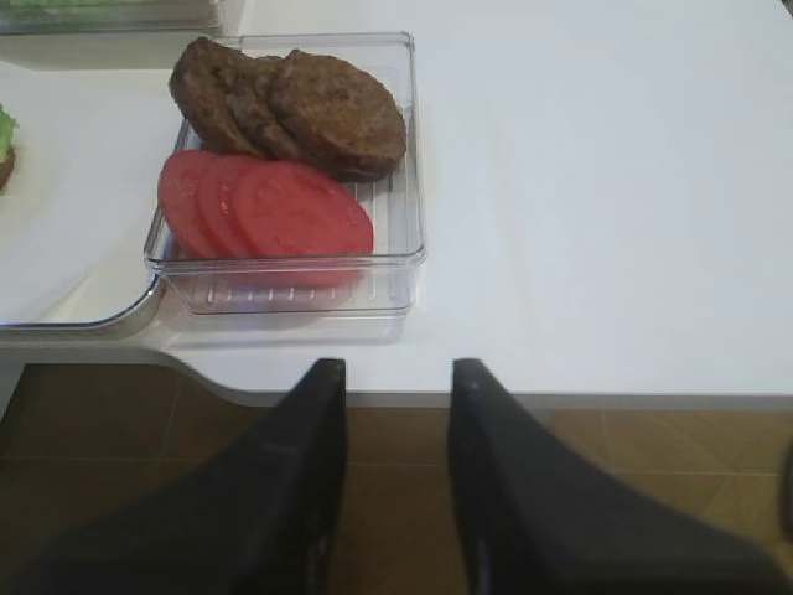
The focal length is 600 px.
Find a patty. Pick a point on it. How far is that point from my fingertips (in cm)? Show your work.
Where the fingertips would meet: at (397, 402), depth ≈ 12.2 cm
Patty: at (337, 110), depth ≈ 36.5 cm
Forward = object depth - fingertip depth = 36.5 - 12.2 = 24.3 cm
Right of the fingertips ≈ -3.7 cm
Down from the fingertips ≈ -12.6 cm
Distance = sqrt(forward^2 + right^2 + down^2) = sqrt(24.3^2 + (-3.7)^2 + (-12.6)^2) = 27.6 cm
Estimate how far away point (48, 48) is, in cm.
45.0
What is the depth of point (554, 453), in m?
0.081
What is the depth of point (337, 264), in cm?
28.7
